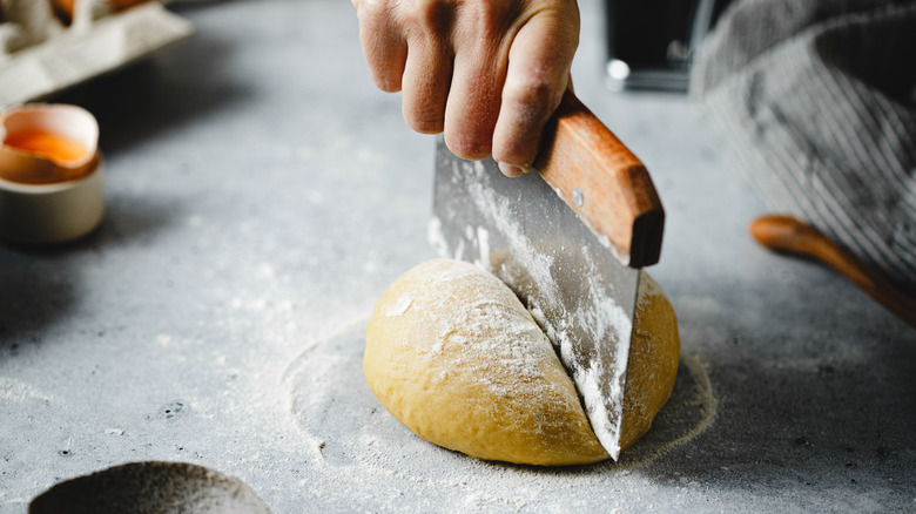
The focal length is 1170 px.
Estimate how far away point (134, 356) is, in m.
0.455
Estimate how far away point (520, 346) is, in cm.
40.3
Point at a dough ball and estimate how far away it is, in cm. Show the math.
Pixel: (502, 367)
Edges: (368, 344), (666, 398)
Size in pixels = sqrt((666 - 368)^2 + (398 - 344)^2) = 303 px
True size: about 10.5 cm
Distance from the camera = focal length * true size / size in pixels = 1170 * 10.5 / 303 = 40.5 cm
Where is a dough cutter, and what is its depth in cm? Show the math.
Pixel: (563, 247)
Edges: (545, 130), (619, 451)
Size in pixels = sqrt((619 - 545)^2 + (451 - 130)^2) = 329 px
True size: about 11.0 cm
Distance from the camera = focal length * true size / size in pixels = 1170 * 11.0 / 329 = 39.1 cm
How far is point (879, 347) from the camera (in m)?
0.484
